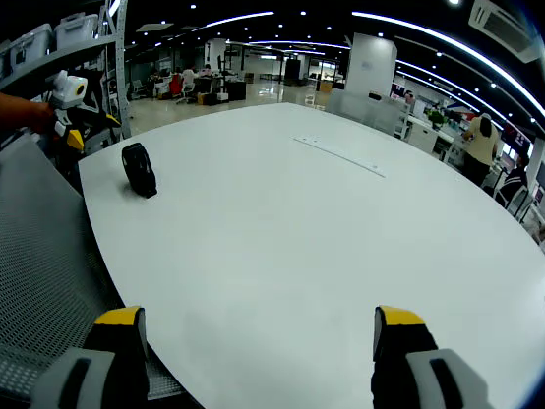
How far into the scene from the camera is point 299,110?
1.030 meters

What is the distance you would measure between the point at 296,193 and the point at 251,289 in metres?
0.211

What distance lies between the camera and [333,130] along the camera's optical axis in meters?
0.778

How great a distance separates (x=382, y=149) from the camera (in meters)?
0.685

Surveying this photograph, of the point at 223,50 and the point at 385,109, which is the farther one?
the point at 223,50

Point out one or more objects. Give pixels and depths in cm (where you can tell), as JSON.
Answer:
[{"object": "perforated grey chair seat", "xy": [22, 285]}, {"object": "tape measure", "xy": [139, 169], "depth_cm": 31.3}]

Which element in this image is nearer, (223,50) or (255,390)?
(255,390)

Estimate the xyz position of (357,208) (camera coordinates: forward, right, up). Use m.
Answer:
(0.366, 0.159, -0.007)

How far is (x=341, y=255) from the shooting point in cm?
27.4

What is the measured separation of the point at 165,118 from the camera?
3291 mm

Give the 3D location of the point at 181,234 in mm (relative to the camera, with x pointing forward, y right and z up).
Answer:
(273, -129, -42)

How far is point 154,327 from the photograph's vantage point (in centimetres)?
16.3

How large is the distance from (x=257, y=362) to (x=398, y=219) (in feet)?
1.152

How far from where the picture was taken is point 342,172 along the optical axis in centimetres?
47.9

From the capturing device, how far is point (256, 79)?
17.539ft

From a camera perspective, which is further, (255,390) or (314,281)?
(314,281)

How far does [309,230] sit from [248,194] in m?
0.128

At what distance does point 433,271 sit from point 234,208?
13.85 inches
